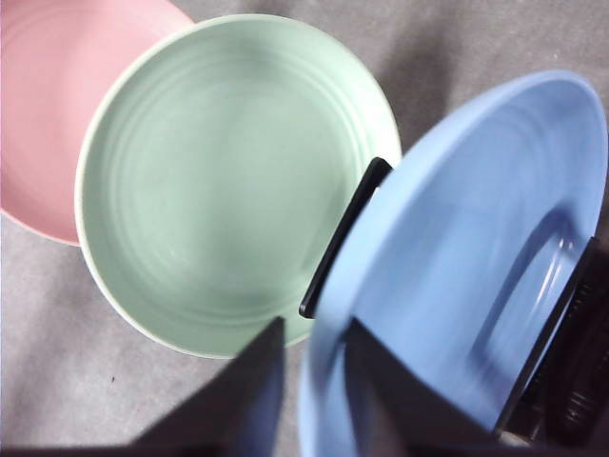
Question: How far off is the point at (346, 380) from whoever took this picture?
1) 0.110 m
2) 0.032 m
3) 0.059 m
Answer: 1)

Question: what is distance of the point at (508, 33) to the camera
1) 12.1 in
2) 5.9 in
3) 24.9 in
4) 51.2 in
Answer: 1)

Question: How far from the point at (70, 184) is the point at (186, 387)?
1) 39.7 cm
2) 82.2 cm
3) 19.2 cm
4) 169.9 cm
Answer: 3)

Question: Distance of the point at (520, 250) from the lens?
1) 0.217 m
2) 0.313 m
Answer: 1)

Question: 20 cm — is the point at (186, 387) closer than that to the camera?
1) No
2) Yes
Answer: 1)

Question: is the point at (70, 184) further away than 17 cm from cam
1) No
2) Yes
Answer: 2)

